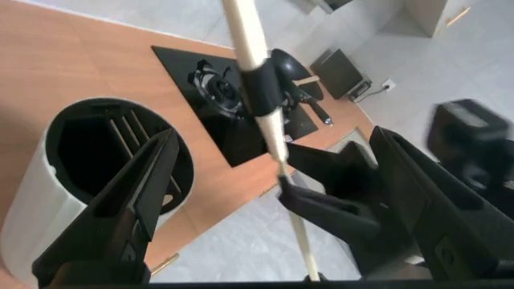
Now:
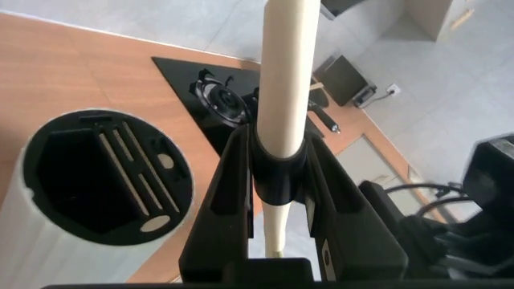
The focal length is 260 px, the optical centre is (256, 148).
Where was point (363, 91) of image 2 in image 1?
[358, 86]
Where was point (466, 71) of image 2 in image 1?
[459, 69]
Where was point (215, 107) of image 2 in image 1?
[213, 97]
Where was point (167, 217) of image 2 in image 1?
[170, 196]
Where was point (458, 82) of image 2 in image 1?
[452, 79]
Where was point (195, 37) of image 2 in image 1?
[194, 27]
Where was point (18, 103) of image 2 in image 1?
[26, 89]
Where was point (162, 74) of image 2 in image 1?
[162, 63]
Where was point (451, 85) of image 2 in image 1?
[445, 82]
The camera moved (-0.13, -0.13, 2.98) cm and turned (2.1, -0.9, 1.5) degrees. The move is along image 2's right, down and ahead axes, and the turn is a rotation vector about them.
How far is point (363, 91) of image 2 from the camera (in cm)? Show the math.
Same point in image 1: (358, 86)
Lens distortion: small
Corrected for the turn = (358, 86) rotated by (-2.1, 0.9, -1.5) degrees = (360, 93)
Disparity in x = 360 - 363 = -3 px, too small to triangulate
Estimated depth: about 165.8 cm
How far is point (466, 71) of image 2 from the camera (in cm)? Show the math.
Same point in image 1: (459, 69)
Lens distortion: too large to triangulate
Estimated depth: about 158.1 cm
